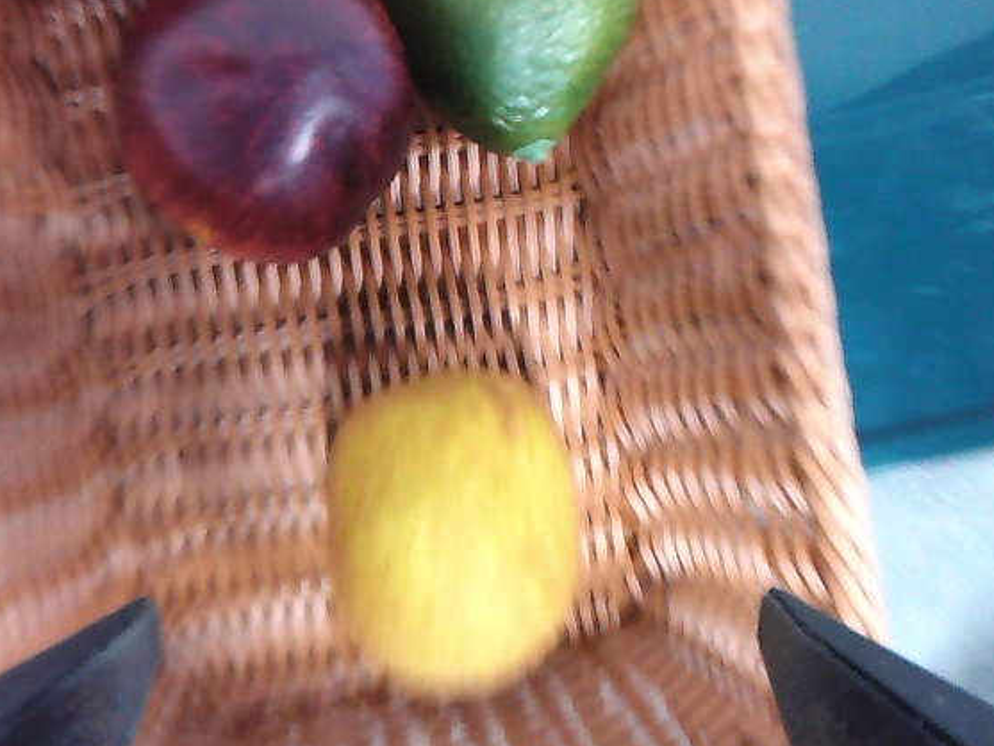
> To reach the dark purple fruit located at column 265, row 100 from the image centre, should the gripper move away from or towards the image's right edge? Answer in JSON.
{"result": "away from"}
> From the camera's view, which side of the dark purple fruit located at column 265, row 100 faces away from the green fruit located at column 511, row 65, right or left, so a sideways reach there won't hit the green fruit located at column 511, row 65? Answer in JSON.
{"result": "left"}
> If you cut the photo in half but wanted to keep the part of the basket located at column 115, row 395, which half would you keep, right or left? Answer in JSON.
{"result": "left"}
